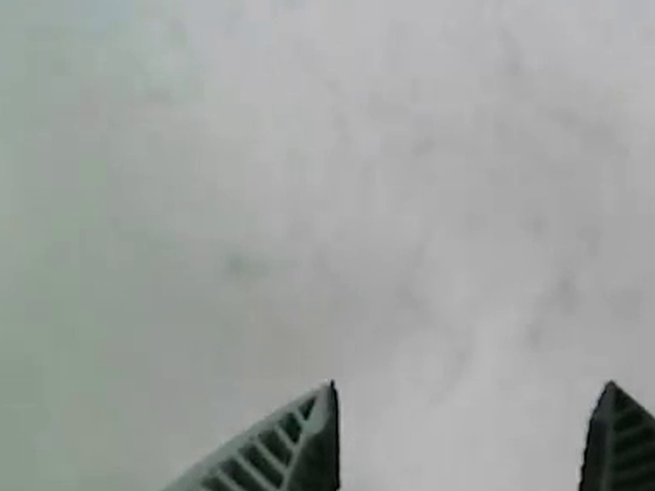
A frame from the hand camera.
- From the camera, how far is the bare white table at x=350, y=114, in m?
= 0.194
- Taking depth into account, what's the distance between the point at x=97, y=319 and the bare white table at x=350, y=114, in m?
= 0.079
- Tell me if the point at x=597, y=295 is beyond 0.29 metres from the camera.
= No.
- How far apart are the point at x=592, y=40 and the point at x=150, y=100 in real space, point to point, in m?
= 0.112
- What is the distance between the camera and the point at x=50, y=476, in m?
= 0.186
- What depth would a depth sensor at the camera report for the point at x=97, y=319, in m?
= 0.193
